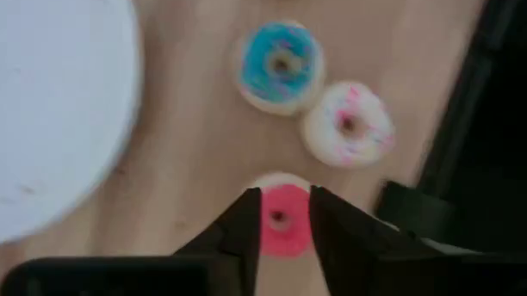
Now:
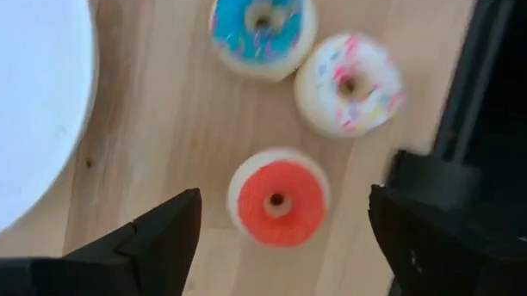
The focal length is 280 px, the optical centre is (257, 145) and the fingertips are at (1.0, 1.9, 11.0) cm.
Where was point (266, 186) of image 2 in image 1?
[271, 204]
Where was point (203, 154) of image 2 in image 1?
[218, 170]
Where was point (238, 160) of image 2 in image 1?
[248, 178]
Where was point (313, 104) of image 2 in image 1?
[317, 139]
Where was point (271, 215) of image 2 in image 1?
[275, 230]
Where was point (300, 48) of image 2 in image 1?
[311, 92]
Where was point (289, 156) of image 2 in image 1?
[292, 180]
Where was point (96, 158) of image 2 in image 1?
[128, 167]
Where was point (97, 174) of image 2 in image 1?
[127, 179]
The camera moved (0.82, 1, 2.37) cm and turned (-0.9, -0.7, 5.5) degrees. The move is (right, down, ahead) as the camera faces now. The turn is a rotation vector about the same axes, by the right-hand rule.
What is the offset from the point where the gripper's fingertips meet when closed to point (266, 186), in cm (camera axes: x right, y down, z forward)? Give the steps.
Match in image 1: (271, 204)
Lens distortion: small
With the camera's turn undone = (271, 204) rotated by (0.9, 0.7, -5.5) degrees = (280, 198)
Disparity in x = 280 − 266 = 14 px
Pixels from centre = 280 − 257 = 23 px
Depth = (focal length × move right − pixels from centre × move ahead) / disparity = (280 × 0.82 − 23 × 2.37) / 14 = (229.6 − 54.51) / 14 = 175.09 / 14 = 12.5 cm
Right of the camera = (x − centre x) × depth / focal length = (266 − 257) × 12.5 / 280 = 0.4 cm
Down from the camera = (y − centre y) × depth / focal length = (186 − 145) × 12.5 / 280 = 1.8 cm
From the fingertips = (right, down, depth) − fingertips = (0.4, 1.8, 12.5) − (1.0, 1.9, 11.0) = (-0.6, -0.1, 1.5) cm
Between the fingers? no
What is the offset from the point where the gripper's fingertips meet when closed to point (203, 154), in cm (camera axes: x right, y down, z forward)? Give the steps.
Match in image 1: (218, 170)
Lens distortion: small
With the camera's turn undone = (218, 170) rotated by (0.9, 0.7, -5.5) degrees = (224, 169)
Disparity in x = 224 − 203 = 21 px
Pixels from centre = 224 − 257 = -33 px
Depth = (focal length × move right − pixels from centre × move ahead) / disparity = (280 × 0.82 − (-33) × 2.37) / 21 = (229.6 − (-78.21)) / 21 = 307.81 / 21 = 14.7 cm
Right of the camera = (x − centre x) × depth / focal length = (203 − 257) × 14.7 / 280 = -2.8 cm
Down from the camera = (y − centre y) × depth / focal length = (154 − 145) × 14.7 / 280 = 0.5 cm
From the fingertips = (right, down, depth) − fingertips = (-2.8, 0.5, 14.7) − (1.0, 1.9, 11.0) = (-3.8, -1.4, 3.7) cm
Between the fingers? no
